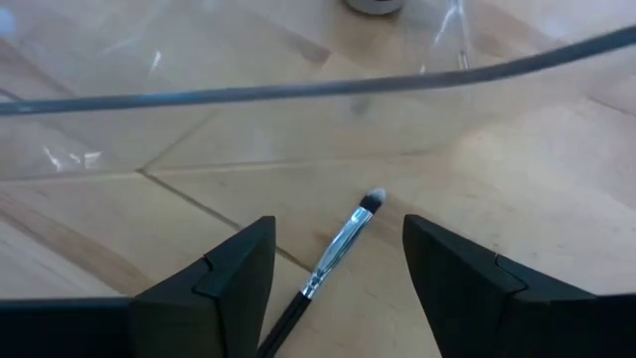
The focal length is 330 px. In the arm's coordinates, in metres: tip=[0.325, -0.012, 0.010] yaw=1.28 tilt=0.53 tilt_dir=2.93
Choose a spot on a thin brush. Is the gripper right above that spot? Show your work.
Thin brush: pixel (338, 248)
Spot straight below the gripper: (344, 231)
Gap right in the image ≈ -0.002 m
Gap up in the image ≈ -0.006 m
Image right, in the arm's axes = (cos(yaw), sin(yaw)) = (cos(1.28), sin(1.28)) = (0.287, 0.958)
Image up, in the arm's axes = (-sin(yaw), cos(yaw)) = (-0.958, 0.287)
Move = gap right × image right + gap up × image up = -0.002 × (0.287, 0.958) + (-0.006) × (-0.958, 0.287) = (0.005, -0.004) m
Goal = tip + move = (0.325, -0.012) + (0.005, -0.004) = (0.330, -0.016) m
Length of the move = √(0.005² + (-0.004)²) = 0.006 m
Lined up (within 0.02 m)? 0.006 < 0.02, so yes
